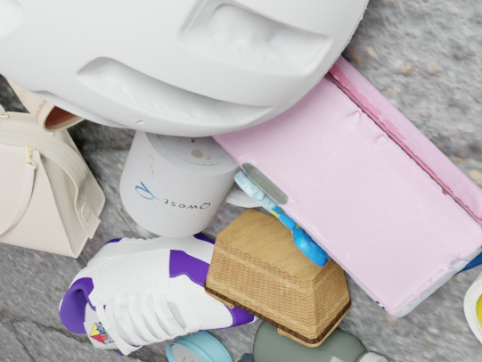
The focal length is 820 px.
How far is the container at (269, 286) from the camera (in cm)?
65.7
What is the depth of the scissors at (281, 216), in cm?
58.3
